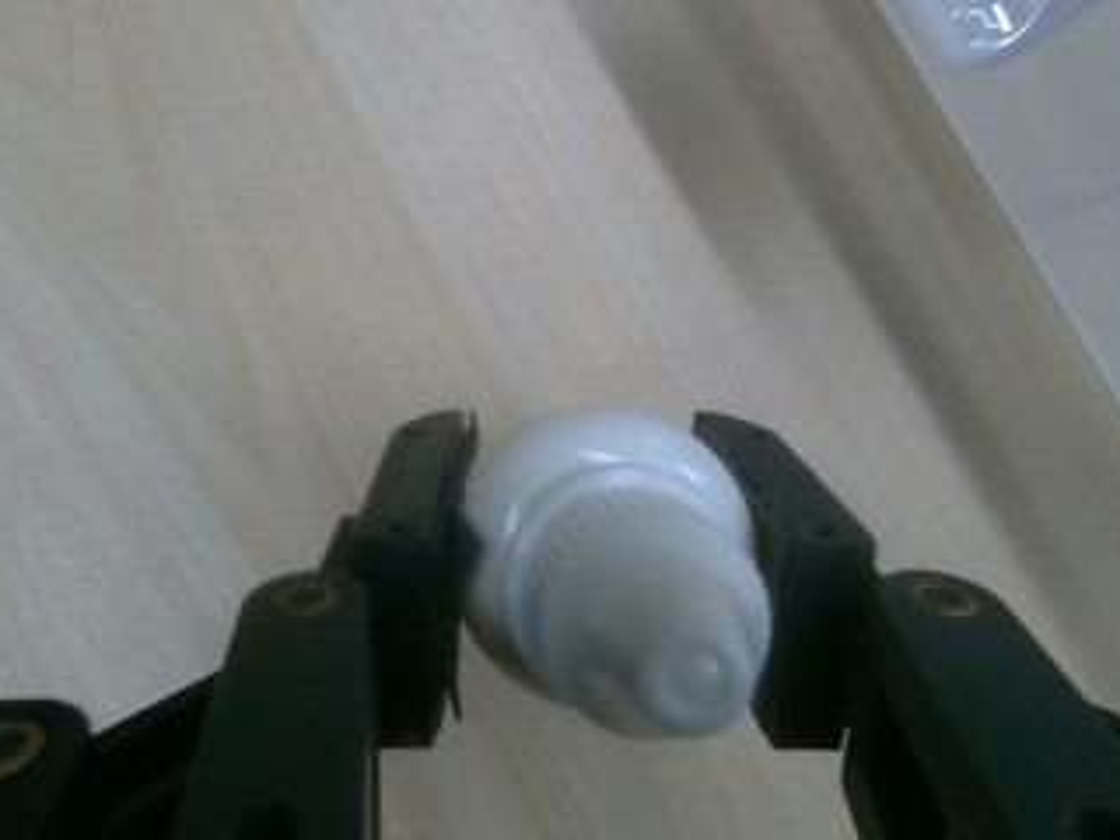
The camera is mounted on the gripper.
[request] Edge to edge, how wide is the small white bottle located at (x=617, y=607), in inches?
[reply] approx. 1.2 in
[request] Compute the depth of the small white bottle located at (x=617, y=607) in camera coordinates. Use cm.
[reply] approx. 6.7 cm
